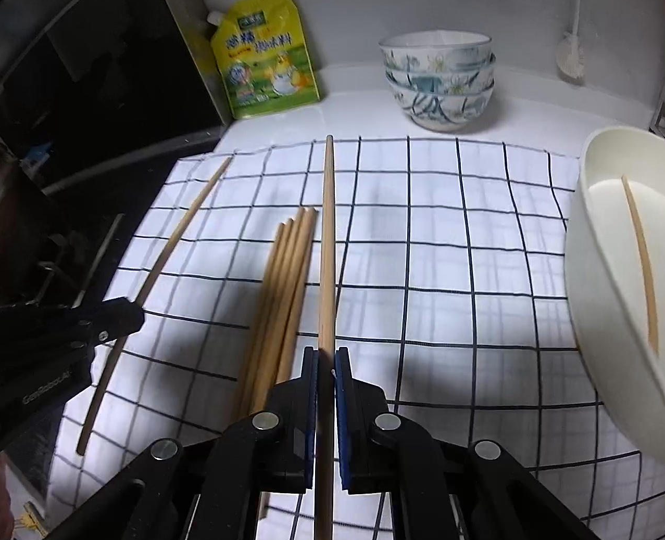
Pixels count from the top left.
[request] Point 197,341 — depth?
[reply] Roughly 8.9 inches.
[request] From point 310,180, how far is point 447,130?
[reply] Roughly 6.4 inches.
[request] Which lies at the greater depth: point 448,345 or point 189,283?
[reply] Point 189,283.
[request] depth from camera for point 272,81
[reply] Roughly 14.7 inches.
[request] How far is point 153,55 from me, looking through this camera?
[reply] Roughly 11.6 inches.
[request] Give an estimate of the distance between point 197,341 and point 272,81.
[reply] Roughly 13.5 inches.
